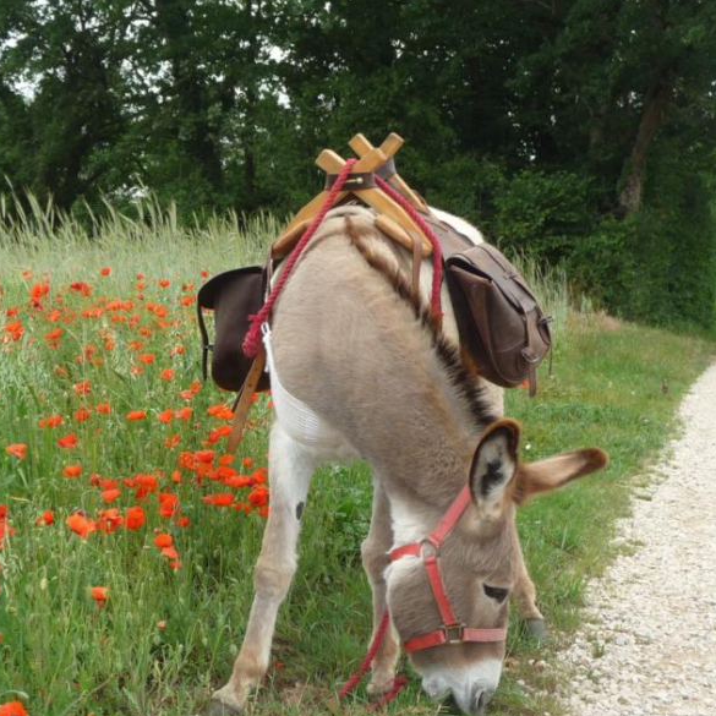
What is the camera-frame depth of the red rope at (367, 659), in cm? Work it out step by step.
Opposite edges: (389, 615), (340, 701)
Actual size across the view ≈ 36.9 cm
Size in the image = sqrt((389 - 340)^2 + (701 - 615)^2) = 99 px
Focal length ≈ 820 px
Depth = focal length * actual size / size in the image = 820 * 36.9 / 99 = 305.6 cm
